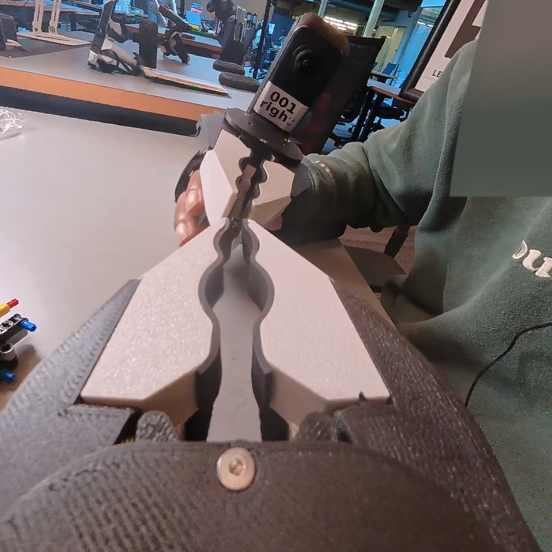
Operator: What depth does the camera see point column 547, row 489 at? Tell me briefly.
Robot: Point column 547, row 489 sits 19.4 centimetres from the camera.
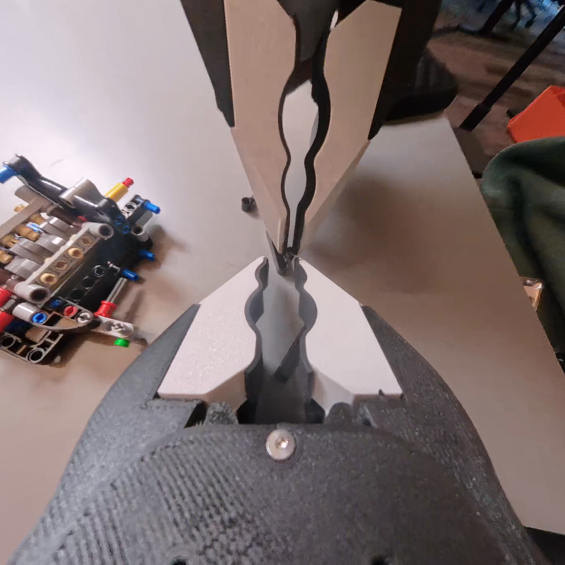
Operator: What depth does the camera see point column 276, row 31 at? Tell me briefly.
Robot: Point column 276, row 31 sits 8.4 centimetres from the camera.
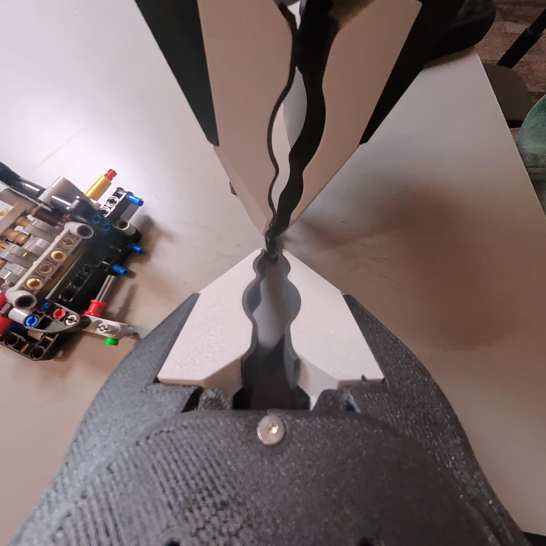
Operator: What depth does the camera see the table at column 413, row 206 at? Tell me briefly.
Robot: The table at column 413, row 206 sits 17.4 centimetres from the camera.
